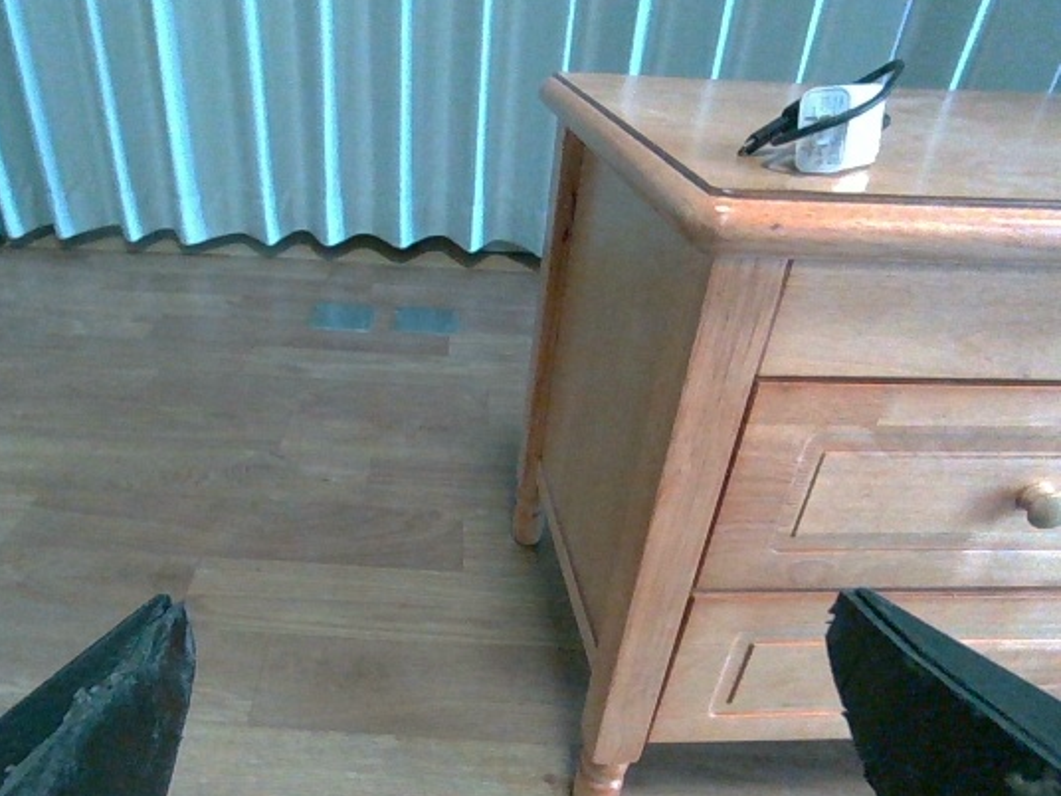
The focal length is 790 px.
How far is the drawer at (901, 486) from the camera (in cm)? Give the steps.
Actual span ≈ 18.6 cm
Opposite edges: (727, 486), (1028, 486)
Apparent span = 1028 - 727 = 301 px
Distance from the camera = focal length · actual span / apparent span = 790 · 18.6 / 301 = 48.8 cm
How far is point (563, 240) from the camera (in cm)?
74.4
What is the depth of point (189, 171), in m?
1.851
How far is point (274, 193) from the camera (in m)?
1.884
